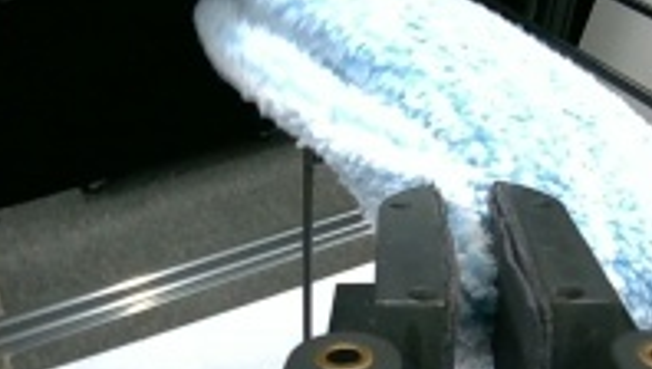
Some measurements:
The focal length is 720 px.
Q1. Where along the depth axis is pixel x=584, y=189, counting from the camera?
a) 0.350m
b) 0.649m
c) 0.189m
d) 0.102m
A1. d) 0.102m

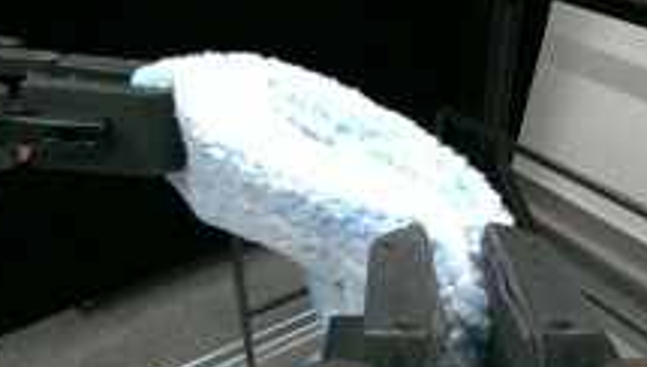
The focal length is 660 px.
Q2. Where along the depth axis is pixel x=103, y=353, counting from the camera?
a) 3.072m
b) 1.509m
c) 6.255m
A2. b) 1.509m

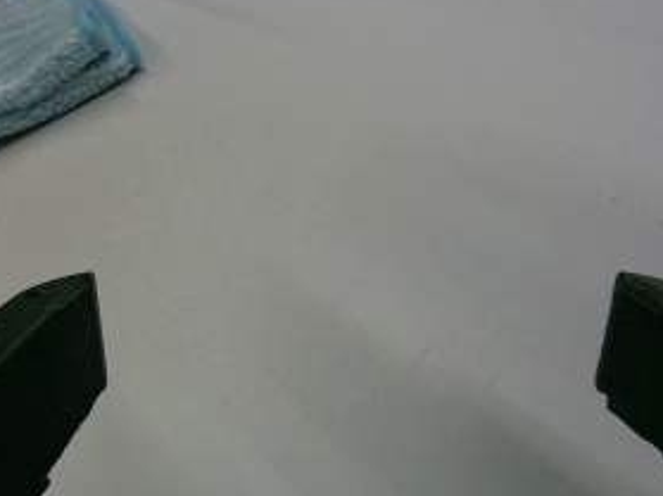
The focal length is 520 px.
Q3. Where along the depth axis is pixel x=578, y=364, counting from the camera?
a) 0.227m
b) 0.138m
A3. b) 0.138m

